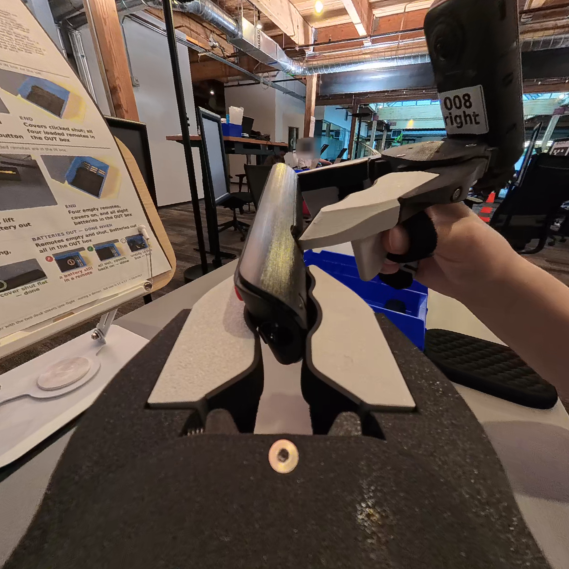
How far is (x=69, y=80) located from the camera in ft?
1.070

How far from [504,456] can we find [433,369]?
1.190 feet

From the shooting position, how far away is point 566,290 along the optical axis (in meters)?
0.197

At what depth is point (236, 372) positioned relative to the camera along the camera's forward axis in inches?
2.77

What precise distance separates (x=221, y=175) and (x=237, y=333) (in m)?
1.064

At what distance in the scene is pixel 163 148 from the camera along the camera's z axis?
4.811m

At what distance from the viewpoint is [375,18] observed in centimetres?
465.1

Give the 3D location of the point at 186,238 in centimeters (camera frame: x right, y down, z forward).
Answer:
(-135.8, -63.3, 340.2)

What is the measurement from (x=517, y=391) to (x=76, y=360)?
0.672 m

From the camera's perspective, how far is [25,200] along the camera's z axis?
0.883 feet

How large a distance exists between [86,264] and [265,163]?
10.996ft

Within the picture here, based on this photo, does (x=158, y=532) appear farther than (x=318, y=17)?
No

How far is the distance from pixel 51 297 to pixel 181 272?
2.245 m

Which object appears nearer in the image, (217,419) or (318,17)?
(217,419)

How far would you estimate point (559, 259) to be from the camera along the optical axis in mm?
2995

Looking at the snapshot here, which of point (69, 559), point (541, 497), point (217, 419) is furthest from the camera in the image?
point (541, 497)

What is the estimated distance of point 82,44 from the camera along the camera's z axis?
321.6cm

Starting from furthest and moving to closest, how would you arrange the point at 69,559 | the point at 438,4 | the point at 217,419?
the point at 438,4
the point at 217,419
the point at 69,559

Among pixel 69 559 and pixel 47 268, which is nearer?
pixel 69 559

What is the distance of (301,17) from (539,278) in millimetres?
6755

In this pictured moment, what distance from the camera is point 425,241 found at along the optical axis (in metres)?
0.155

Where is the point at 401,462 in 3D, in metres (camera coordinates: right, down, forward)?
(0.023, 0.035, 0.049)

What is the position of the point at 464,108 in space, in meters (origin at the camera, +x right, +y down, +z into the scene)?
(0.120, -0.118, 0.164)
